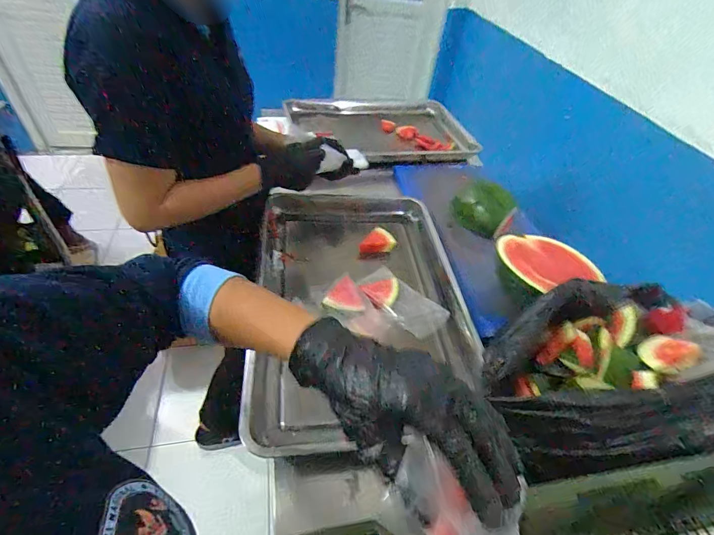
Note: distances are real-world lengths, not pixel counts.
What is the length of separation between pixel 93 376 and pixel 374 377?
0.24m

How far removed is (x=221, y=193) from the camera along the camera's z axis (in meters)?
0.66

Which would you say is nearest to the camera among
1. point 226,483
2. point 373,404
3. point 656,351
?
point 373,404

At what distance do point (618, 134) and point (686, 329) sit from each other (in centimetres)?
81.8

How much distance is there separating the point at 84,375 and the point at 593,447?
1.787 ft

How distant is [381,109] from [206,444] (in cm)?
134.9

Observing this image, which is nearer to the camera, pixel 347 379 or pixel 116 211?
pixel 347 379

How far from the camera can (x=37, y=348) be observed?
0.29 meters

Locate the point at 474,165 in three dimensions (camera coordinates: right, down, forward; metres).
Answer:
(0.390, -0.337, 1.212)

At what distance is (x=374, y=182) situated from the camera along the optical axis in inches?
46.84

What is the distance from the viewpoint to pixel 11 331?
0.28m

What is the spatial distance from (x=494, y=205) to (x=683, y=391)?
0.57m

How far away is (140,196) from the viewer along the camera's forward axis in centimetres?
62.8

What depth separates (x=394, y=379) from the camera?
250 mm

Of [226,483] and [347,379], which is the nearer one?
[347,379]

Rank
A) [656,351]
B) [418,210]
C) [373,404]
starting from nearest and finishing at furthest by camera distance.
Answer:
[373,404] → [656,351] → [418,210]

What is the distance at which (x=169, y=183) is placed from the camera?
61.0cm

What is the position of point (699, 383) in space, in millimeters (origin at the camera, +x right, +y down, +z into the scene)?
(378, 128, 404)

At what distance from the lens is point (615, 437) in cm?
43.3

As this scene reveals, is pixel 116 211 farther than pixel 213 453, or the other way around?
pixel 213 453

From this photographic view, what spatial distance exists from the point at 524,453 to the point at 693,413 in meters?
0.19

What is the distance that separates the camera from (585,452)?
44.5cm

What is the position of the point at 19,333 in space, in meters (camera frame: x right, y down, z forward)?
(-0.262, 0.051, 0.284)
